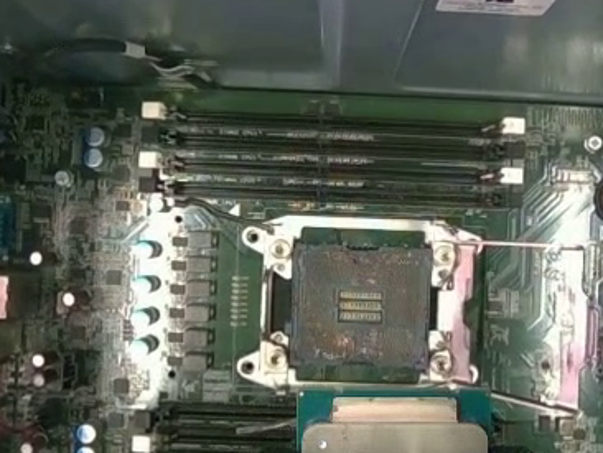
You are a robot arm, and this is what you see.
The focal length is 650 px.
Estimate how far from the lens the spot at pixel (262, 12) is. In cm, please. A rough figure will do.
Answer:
It's about 19 cm away.
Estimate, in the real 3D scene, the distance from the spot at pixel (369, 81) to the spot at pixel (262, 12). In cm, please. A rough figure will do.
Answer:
I'd say 8 cm.
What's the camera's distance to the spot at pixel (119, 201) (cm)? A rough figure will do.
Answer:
Depth: 29 cm.
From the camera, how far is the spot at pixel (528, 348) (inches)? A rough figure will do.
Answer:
Estimated at 11 in.
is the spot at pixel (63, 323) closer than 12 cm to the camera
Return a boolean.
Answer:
False
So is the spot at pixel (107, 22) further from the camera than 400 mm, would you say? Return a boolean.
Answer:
False
